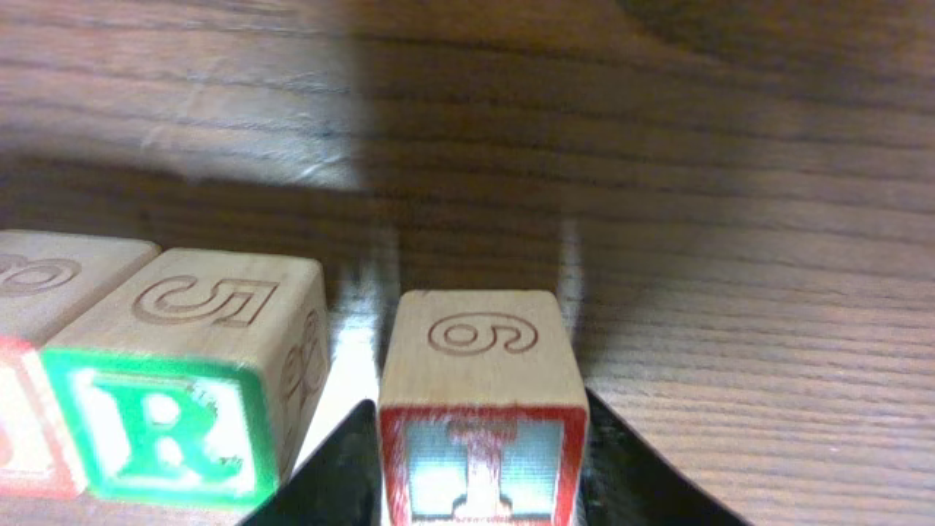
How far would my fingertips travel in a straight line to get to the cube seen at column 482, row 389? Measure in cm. 3.0 cm
